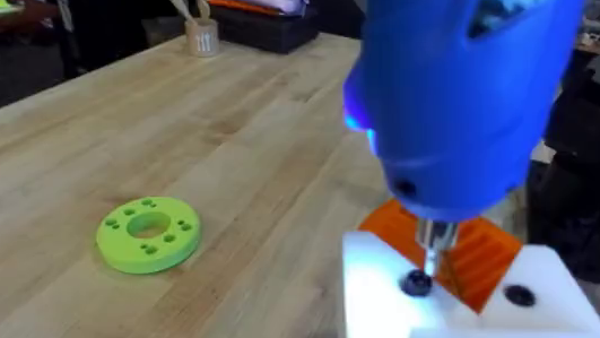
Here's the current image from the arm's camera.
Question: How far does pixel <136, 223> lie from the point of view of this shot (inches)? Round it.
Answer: approximately 16 in

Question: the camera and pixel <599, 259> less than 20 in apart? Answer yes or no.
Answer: yes

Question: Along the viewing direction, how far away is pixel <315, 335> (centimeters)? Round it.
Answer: approximately 32 cm

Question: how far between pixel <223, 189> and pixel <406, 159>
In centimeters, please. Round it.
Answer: approximately 37 cm

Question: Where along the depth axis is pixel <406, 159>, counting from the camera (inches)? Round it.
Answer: approximately 5 in

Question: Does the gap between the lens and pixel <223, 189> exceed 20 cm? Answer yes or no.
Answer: yes

